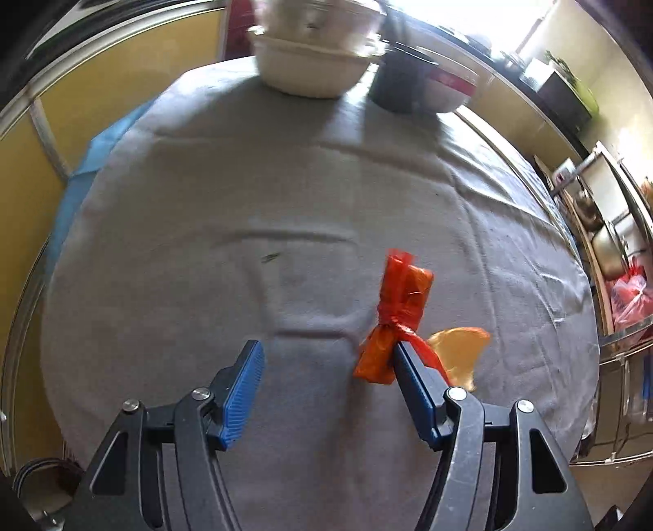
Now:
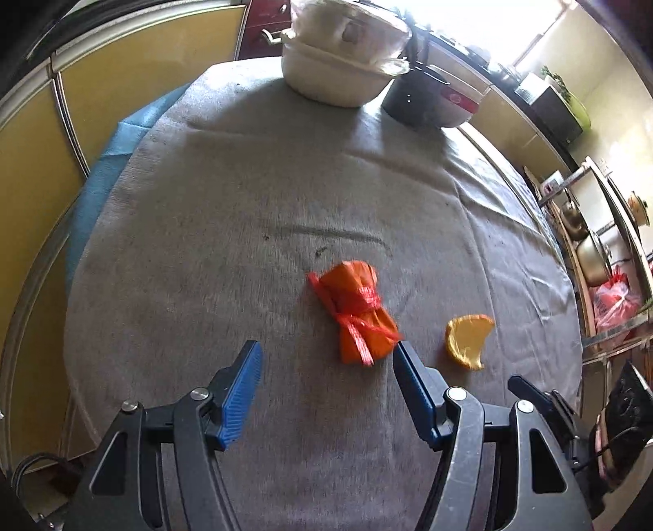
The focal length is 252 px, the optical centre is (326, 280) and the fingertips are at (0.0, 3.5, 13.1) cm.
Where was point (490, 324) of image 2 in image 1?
[487, 337]
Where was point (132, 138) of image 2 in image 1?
[102, 153]
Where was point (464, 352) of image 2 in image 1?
[452, 372]
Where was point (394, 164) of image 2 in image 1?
[377, 155]
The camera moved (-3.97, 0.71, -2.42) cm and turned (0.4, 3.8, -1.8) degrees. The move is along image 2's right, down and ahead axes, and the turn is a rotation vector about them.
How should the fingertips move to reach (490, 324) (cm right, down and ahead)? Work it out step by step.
Match in image 1: (487, 337)
Lens distortion: too large to triangulate
Depth ≈ 19.0 cm
Right of the camera ≈ 14.9 cm
Down from the camera ≈ 4.0 cm
Offset = (right, down, depth) - fingertips = (14.9, 4.0, 19.0) - (0.0, 3.5, 13.1) = (14.9, 0.5, 5.9) cm
Between the fingers? no
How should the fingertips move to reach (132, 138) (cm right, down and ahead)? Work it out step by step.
Match in image 1: (102, 153)
Lens distortion: too large to triangulate
Depth ≈ 16.3 cm
Right of the camera ≈ -19.3 cm
Down from the camera ≈ -14.2 cm
Offset = (right, down, depth) - fingertips = (-19.3, -14.2, 16.3) - (0.0, 3.5, 13.1) = (-19.3, -17.7, 3.2) cm
Between the fingers? no
